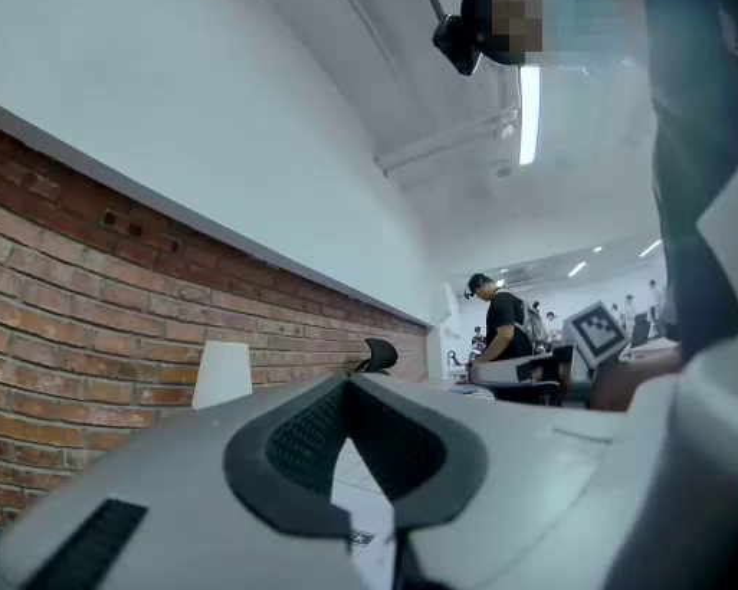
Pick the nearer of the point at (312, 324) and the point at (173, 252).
the point at (173, 252)
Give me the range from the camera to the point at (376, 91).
1.46 m
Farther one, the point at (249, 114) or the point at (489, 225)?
the point at (489, 225)
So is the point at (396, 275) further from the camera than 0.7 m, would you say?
yes
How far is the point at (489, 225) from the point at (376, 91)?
2.52 m
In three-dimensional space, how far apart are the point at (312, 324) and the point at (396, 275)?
0.94 m
